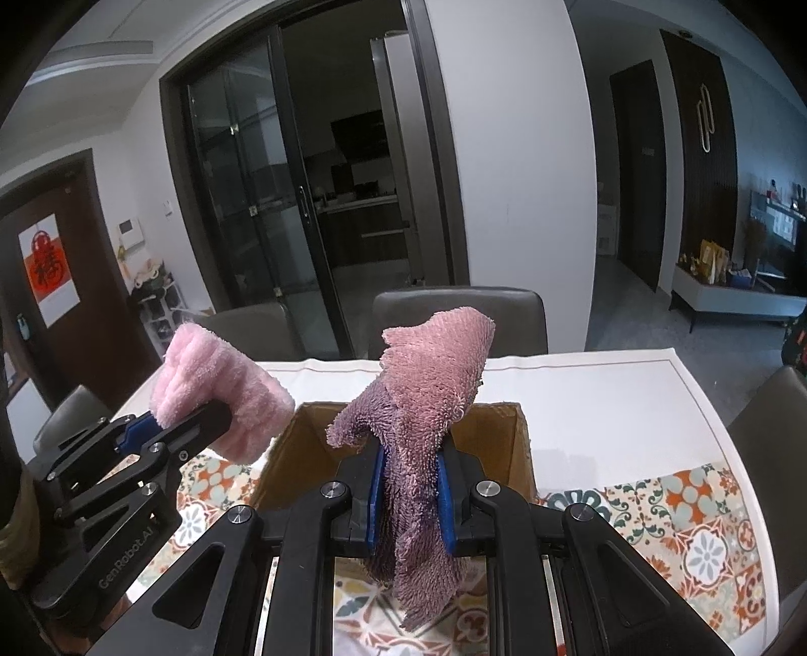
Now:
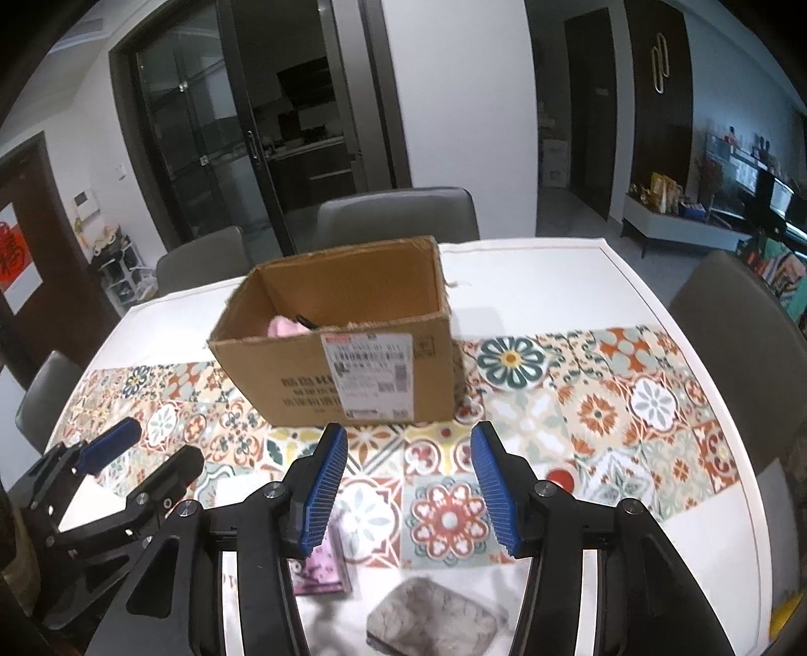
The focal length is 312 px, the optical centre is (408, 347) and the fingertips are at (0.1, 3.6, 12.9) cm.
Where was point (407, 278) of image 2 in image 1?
[487, 445]
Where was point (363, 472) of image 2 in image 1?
[411, 634]
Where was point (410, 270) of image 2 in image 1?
[491, 438]
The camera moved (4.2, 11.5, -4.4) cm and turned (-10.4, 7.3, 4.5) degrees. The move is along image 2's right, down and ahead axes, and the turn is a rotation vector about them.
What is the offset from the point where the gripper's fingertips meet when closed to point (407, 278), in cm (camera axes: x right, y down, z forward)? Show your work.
Match in image 1: (487, 445)
Lens distortion: small
With the camera's turn undone = (487, 445) rotated by (10.4, -7.3, -4.5) degrees = (448, 379)
Disparity in y = 379 - 278 = 101 px
Pixels from centre = 379 - 347 = 32 px
Depth = (focal length * move down - pixels from centre * move ahead) / disparity = (312 * 11.5 - 32 * (-4.4)) / 101 = (3588 - (-140.8)) / 101 = 3728.8 / 101 = 36.9 cm
Right of the camera = (x - centre x) * depth / focal length = (407 - 408) * 36.9 / 312 = -0.1 cm
Down from the camera = (y - centre y) * depth / focal length = (278 - 347) * 36.9 / 312 = -8.2 cm
From the fingertips = (right, down, depth) - fingertips = (-0.1, -8.2, 36.9) - (0.1, 3.6, 12.9) = (-0.2, -11.8, 24.0) cm
Between the fingers? no
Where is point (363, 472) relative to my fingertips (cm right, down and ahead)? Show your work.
Match in image 1: (411, 634)
Lens distortion: too large to triangulate
Depth ≈ 30.7 cm
Right of the camera ≈ -4.7 cm
Down from the camera ≈ 13.1 cm
From the fingertips = (right, down, depth) - fingertips = (-4.7, 13.1, 30.7) - (0.1, 3.6, 12.9) = (-4.8, 9.5, 17.8) cm
Between the fingers? no
